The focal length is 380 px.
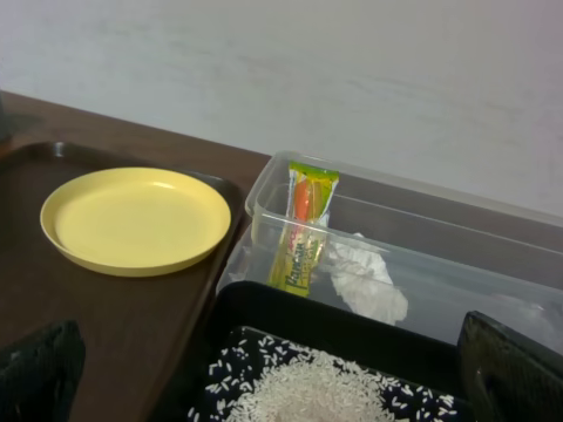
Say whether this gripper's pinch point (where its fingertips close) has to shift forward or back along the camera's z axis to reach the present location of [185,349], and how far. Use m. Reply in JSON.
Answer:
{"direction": "forward", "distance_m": 0.150}

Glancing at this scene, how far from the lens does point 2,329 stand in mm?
262

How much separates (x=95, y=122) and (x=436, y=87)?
0.52m

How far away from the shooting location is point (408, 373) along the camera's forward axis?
28.9cm

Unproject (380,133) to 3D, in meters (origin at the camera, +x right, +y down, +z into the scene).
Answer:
(0.146, -0.115, 0.568)

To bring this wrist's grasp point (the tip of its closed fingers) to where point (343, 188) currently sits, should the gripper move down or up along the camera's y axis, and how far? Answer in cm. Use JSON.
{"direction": "up", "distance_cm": 5.9}

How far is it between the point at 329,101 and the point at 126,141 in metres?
0.31

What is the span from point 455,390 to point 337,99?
0.40 m

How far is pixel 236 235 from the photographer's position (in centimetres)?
41.0

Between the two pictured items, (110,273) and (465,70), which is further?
(465,70)

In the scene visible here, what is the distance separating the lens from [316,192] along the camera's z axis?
349 mm

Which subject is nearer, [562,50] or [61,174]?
[61,174]

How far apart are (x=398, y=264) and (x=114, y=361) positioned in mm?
230

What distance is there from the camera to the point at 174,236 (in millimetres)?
385

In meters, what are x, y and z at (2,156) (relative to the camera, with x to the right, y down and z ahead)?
(-0.335, -0.066, 0.438)

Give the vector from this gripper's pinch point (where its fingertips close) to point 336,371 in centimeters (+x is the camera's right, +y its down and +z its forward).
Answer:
(4.5, 8.5, 19.0)

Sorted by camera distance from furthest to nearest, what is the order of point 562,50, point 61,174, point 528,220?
point 562,50 > point 61,174 > point 528,220

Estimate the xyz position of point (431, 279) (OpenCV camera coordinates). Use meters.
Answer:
(0.128, 0.059, 0.331)

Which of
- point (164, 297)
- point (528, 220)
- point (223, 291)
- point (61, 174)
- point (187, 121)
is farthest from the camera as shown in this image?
point (187, 121)

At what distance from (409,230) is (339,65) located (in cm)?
26.1

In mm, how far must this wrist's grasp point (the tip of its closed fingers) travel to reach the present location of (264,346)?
210

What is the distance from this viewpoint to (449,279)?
13.05 inches

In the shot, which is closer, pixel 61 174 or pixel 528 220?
pixel 528 220

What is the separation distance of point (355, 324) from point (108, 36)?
56.3cm

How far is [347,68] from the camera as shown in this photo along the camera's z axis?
1.758 feet

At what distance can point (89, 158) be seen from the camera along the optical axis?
0.49 m

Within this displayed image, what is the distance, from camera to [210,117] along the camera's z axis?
0.60 meters
